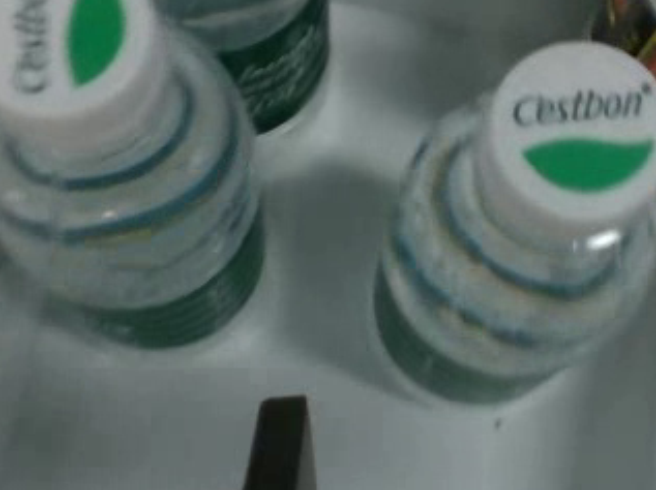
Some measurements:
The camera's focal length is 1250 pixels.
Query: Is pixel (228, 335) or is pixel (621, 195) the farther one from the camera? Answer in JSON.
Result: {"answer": "pixel (228, 335)"}
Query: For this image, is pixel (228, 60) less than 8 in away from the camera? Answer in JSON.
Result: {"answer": false}
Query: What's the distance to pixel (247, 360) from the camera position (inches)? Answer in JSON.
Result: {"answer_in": 15.1}
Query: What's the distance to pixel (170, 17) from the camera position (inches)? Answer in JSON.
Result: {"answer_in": 11.3}
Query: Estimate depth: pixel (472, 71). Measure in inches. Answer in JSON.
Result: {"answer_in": 16.1}
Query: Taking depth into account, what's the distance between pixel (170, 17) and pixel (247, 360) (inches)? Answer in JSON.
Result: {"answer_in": 5.1}
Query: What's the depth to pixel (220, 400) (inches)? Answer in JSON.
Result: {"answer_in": 14.9}
